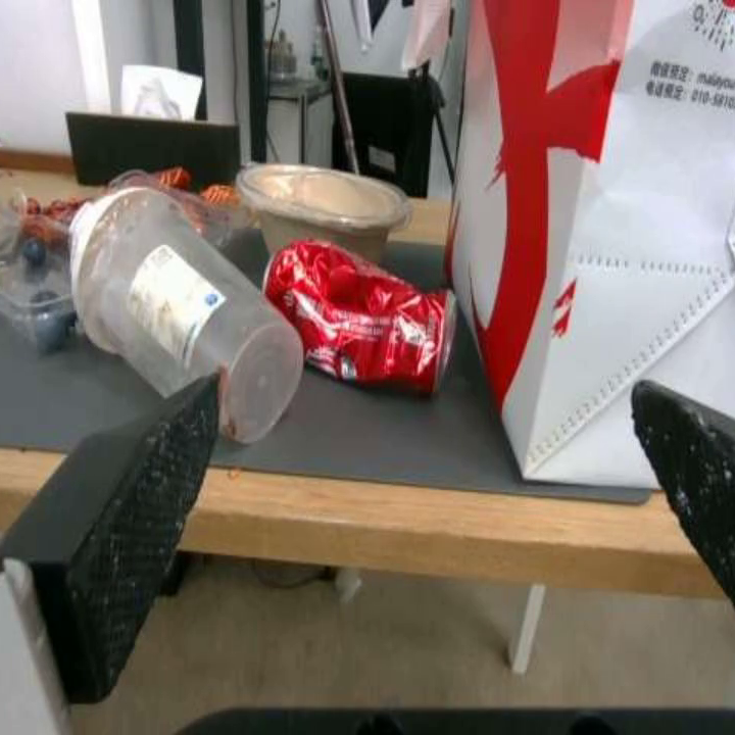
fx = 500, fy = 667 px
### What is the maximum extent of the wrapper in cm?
13.7

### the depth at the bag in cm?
22.8

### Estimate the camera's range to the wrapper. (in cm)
33.3

